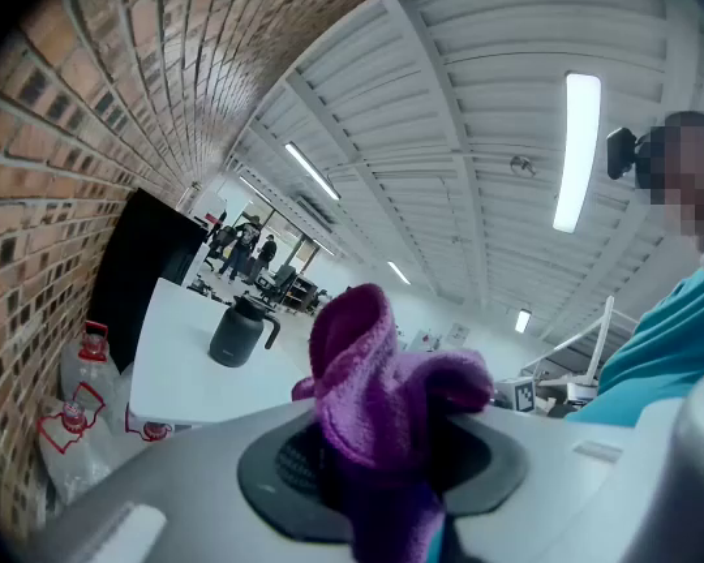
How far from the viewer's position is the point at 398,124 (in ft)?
5.963

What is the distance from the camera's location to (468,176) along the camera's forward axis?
5.521 ft

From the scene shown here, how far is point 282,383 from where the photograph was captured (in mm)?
640

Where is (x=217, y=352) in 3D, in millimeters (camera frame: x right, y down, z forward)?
(-423, 211, 531)

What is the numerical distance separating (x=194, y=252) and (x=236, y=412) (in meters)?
0.803

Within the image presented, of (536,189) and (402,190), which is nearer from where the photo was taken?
(536,189)

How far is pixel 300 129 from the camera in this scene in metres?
2.703

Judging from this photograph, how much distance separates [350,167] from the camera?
2783 mm

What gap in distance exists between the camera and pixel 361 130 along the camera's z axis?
7.166ft

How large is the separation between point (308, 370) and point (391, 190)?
3068 millimetres

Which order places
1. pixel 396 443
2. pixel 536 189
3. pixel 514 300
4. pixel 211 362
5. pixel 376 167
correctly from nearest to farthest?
pixel 396 443 < pixel 211 362 < pixel 536 189 < pixel 376 167 < pixel 514 300

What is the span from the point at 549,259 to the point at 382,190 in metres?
2.705

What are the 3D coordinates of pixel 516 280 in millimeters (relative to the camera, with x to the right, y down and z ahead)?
(2869, -65, 2769)

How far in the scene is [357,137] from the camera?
232.0 cm

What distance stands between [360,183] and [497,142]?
2234mm

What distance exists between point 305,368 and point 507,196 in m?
3.475

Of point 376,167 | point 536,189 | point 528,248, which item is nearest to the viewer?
point 536,189

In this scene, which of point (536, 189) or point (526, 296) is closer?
point (536, 189)

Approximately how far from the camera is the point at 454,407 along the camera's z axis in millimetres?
77

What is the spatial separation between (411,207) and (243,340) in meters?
3.160

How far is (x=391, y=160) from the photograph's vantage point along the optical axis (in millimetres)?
2386

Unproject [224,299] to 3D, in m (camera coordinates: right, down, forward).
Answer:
(-2.260, 0.278, 3.207)
